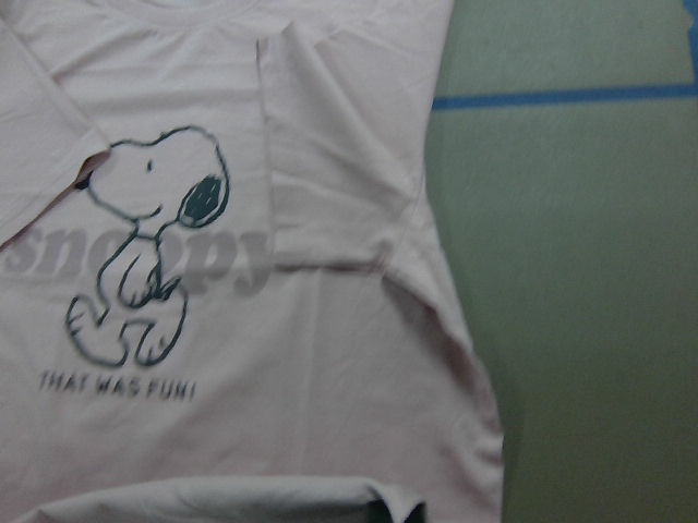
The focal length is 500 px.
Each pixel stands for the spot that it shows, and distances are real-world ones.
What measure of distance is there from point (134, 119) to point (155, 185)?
61mm

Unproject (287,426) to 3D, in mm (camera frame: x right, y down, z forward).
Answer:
(-38, 100, 303)

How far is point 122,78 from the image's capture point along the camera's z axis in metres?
0.390

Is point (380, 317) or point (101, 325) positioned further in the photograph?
point (101, 325)

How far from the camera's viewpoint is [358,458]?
11.51 inches

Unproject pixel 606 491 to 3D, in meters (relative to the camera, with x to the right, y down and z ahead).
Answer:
(0.138, 0.125, 0.270)

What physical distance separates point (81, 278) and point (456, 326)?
0.256 metres

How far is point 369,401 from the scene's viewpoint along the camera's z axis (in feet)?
0.985

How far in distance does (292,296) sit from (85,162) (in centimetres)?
19.3

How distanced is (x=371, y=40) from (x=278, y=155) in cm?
10.8

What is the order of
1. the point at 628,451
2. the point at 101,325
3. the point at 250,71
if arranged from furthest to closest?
the point at 250,71
the point at 101,325
the point at 628,451

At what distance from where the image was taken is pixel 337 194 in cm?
33.9

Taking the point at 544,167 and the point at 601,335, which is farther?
the point at 544,167

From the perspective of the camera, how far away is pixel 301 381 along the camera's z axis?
1.013 ft

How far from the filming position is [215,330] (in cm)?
32.5

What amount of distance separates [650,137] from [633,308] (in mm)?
111

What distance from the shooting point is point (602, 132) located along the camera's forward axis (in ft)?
1.059

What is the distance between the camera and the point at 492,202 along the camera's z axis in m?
0.322

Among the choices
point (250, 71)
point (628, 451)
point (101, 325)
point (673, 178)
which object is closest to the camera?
point (628, 451)

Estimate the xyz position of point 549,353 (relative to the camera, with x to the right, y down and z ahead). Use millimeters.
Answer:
(115, 54, 293)

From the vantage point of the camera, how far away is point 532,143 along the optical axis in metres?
0.328

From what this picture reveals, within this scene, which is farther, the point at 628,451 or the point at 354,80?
the point at 354,80

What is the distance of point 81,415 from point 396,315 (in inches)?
8.35
